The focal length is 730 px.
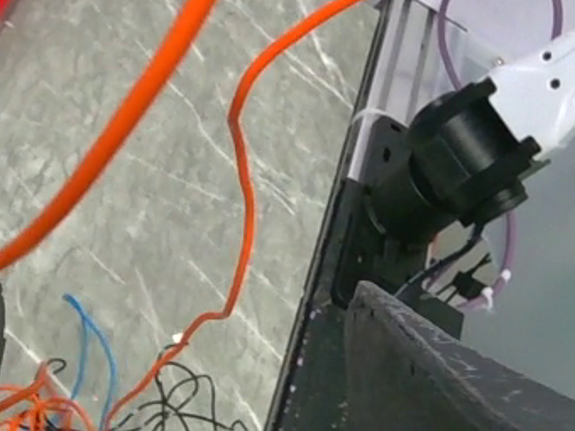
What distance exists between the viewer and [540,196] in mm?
719

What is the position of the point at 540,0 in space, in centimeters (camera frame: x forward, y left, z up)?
(75.1, -24.8, 21.3)

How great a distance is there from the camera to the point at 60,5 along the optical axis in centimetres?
55.0

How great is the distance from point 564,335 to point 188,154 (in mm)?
352

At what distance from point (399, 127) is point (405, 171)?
0.121 m

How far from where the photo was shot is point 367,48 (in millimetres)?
711

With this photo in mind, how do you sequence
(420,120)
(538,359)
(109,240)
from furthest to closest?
(538,359) → (420,120) → (109,240)

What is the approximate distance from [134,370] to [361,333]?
33.4 cm

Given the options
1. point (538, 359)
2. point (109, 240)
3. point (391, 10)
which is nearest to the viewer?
point (109, 240)

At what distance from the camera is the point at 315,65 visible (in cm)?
66.1

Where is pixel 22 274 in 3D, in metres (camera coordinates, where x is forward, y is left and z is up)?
(0.434, 0.163, -0.036)

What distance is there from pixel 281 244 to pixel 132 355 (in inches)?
5.89

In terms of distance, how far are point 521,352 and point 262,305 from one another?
22.9 cm

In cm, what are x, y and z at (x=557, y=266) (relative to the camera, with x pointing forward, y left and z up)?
(68.2, -23.8, -4.5)

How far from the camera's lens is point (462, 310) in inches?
23.56

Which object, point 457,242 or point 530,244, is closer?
point 457,242

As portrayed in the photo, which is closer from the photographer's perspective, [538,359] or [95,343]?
[95,343]

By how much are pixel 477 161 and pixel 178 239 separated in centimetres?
20.4

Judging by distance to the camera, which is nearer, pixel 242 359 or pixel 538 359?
pixel 242 359

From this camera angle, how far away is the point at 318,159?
1.990ft

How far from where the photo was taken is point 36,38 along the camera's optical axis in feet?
1.723

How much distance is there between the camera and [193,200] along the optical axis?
1.723ft

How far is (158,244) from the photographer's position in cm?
49.4
